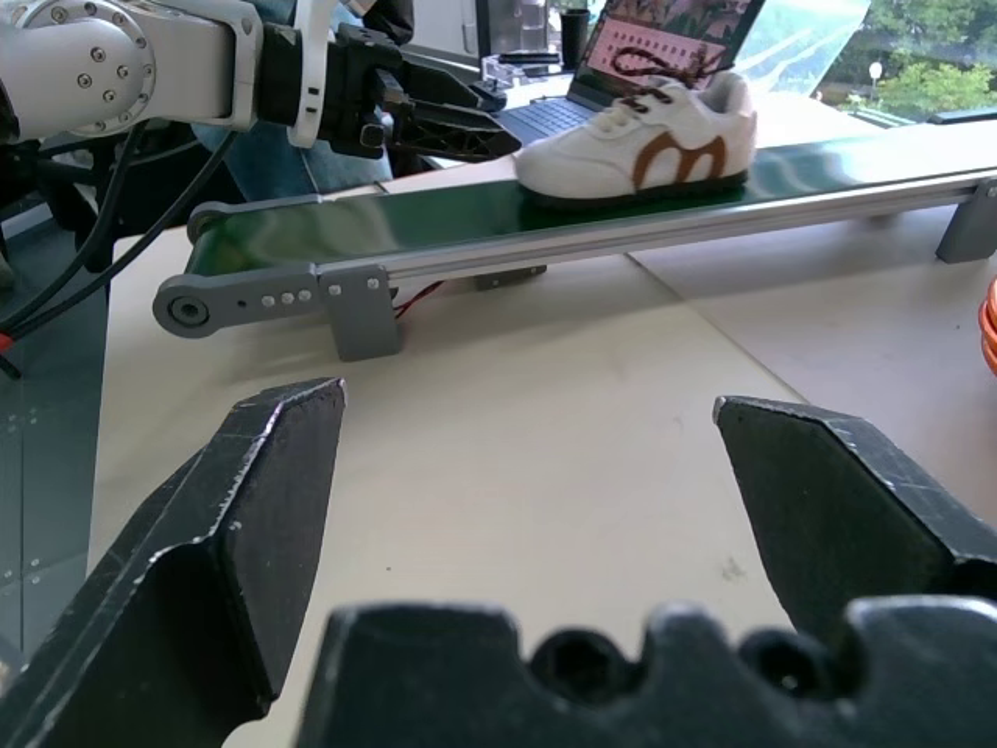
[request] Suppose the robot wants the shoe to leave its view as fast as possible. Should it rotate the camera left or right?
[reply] Left.
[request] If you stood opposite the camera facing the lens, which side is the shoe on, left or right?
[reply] Left.
